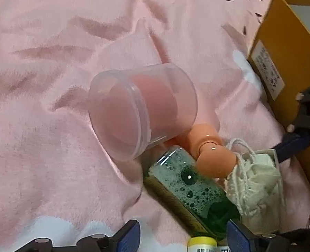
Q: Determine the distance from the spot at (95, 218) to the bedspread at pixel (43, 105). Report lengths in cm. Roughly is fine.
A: about 9 cm
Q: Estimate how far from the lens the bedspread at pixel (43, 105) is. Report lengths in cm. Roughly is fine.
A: about 17 cm
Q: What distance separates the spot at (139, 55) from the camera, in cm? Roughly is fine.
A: about 25 cm
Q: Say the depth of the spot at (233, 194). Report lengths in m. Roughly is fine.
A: about 0.16 m
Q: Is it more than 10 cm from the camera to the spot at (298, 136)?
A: yes
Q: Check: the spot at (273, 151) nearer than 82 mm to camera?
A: no
